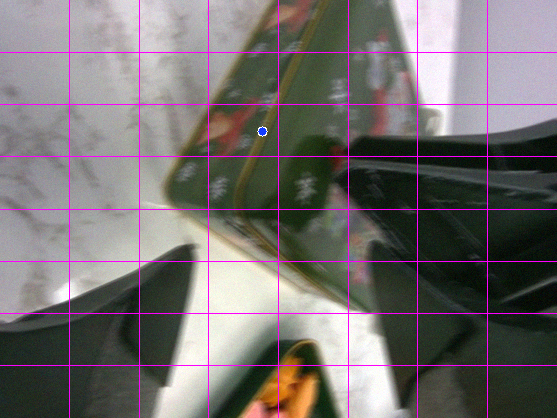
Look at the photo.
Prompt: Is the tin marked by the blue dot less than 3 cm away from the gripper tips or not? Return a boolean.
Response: False

